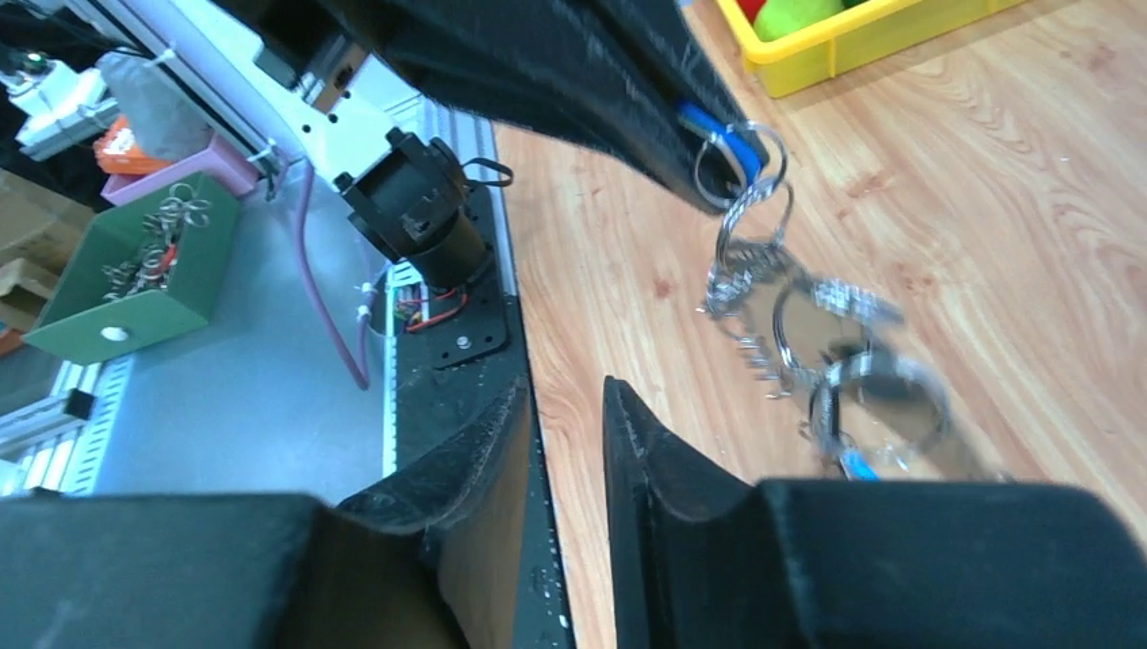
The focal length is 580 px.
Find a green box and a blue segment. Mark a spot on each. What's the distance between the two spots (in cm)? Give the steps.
Green box: at (157, 317), depth ≈ 61.8 cm
Blue segment: at (694, 115), depth ≈ 10.7 cm
Difference in the image plane ≈ 46.5 cm
Depth difference = 61.8 − 10.7 = 51.1 cm
Total distance = √(difference in the image plane² + depth difference²) = √(46.5² + 51.1²) = 69.1 cm
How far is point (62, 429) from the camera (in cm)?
63.8
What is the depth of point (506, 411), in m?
0.117
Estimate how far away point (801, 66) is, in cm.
47.6
